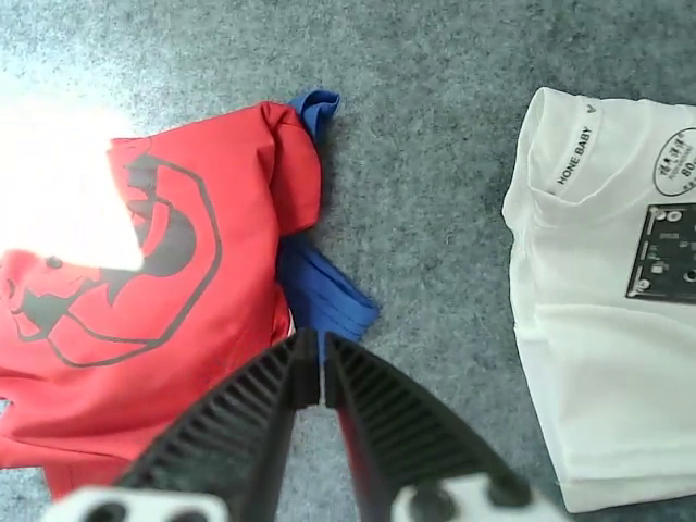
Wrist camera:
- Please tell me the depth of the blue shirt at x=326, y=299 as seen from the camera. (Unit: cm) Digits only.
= 28.0
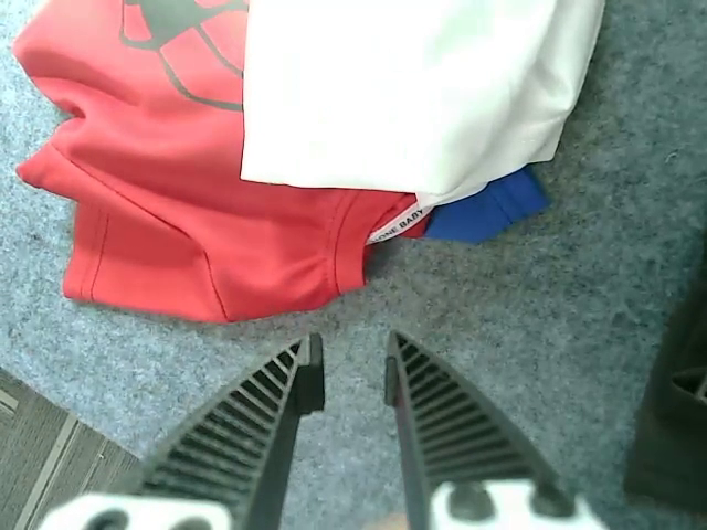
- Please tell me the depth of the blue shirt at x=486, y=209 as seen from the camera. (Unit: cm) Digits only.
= 22.4
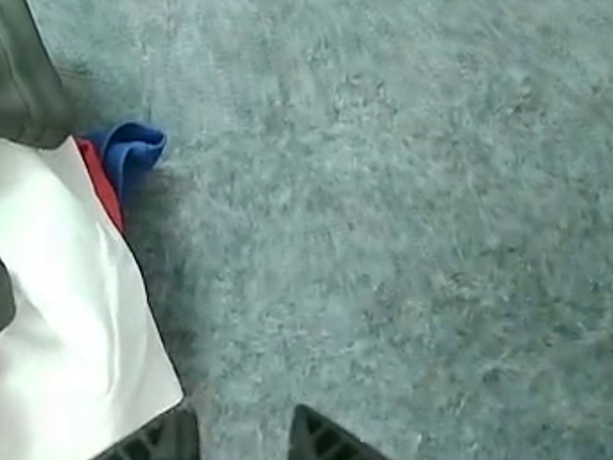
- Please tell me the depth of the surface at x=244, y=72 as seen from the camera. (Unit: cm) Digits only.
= 32.9
